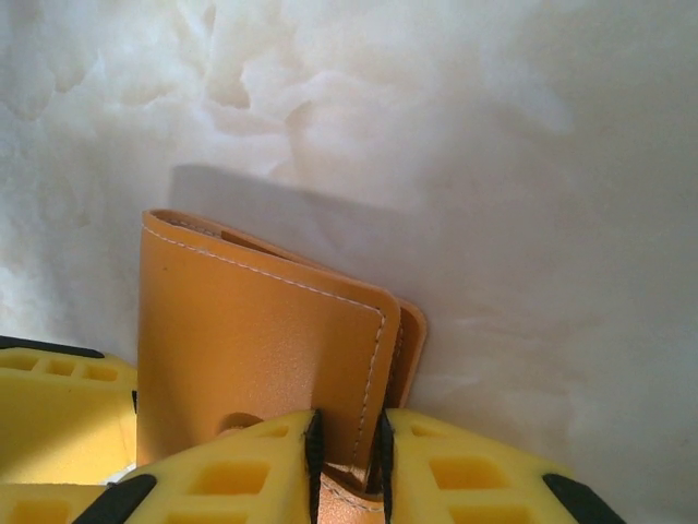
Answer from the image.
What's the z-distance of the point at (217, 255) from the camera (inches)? 3.7in.
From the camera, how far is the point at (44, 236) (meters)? 0.170m.
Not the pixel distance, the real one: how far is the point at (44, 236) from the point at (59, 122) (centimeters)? 5.0cm.
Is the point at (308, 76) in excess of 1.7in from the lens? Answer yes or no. Yes.
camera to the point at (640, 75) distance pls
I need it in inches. 2.5in.
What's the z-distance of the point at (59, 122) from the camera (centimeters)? 14.6cm.
